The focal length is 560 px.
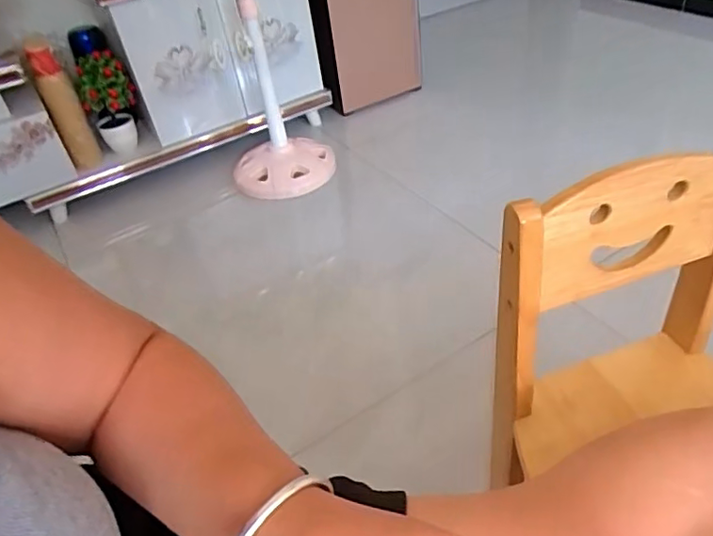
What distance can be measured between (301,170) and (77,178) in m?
0.55

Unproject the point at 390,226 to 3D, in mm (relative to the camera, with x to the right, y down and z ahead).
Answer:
(102, -125, 1692)

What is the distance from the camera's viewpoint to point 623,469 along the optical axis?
1.389ft

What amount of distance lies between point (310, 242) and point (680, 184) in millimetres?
1364

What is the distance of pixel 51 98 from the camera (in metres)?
1.34

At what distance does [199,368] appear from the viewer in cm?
37.0

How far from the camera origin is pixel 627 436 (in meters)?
0.47

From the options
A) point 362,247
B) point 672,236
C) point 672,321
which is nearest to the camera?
point 672,236

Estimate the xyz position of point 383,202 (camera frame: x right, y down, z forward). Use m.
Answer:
(0.082, -0.198, 1.678)

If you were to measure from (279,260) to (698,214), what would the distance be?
1433 mm

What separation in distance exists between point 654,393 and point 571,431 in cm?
9.7

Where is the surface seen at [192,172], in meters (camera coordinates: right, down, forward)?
(-0.480, -0.280, 1.673)

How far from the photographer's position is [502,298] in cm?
52.1

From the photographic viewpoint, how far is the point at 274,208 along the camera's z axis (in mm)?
1768

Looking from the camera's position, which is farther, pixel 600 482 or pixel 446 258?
pixel 446 258

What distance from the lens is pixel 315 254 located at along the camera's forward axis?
1.79m

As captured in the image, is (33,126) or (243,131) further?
(243,131)

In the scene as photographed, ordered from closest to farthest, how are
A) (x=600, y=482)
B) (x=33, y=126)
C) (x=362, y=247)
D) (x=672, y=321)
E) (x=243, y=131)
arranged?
(x=600, y=482) → (x=672, y=321) → (x=33, y=126) → (x=243, y=131) → (x=362, y=247)

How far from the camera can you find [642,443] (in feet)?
1.48

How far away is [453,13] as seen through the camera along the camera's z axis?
2.40 m

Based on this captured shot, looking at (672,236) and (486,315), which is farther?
(486,315)

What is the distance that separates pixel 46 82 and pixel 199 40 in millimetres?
356

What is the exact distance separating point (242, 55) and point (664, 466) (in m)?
1.33
